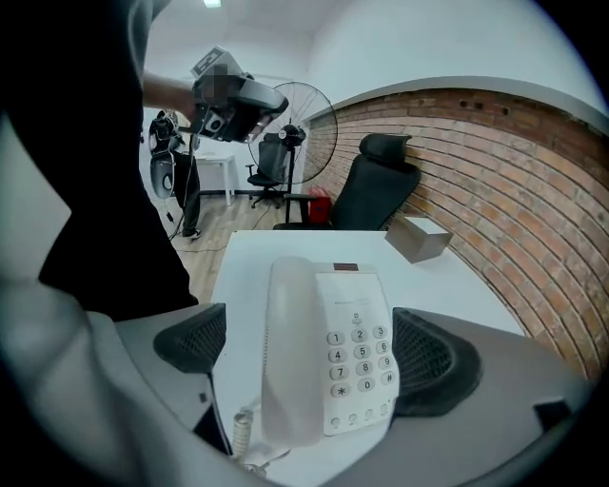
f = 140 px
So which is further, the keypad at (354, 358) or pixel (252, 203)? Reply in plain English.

Pixel (252, 203) lies farther out.

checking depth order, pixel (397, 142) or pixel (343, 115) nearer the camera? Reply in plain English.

Pixel (397, 142), I think.

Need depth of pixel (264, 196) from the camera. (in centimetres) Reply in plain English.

About 241.0 cm.

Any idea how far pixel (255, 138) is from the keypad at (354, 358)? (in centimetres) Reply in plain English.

Roughly 34.4 cm in a straight line.

